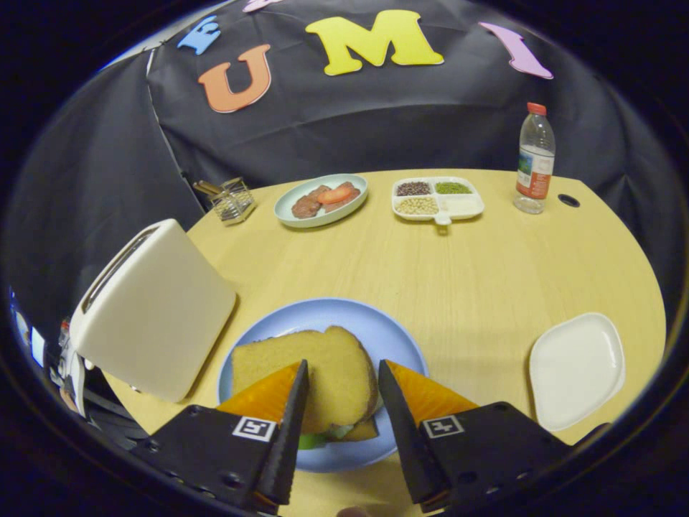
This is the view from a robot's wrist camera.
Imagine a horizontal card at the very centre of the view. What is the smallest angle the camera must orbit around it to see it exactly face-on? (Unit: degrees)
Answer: 49
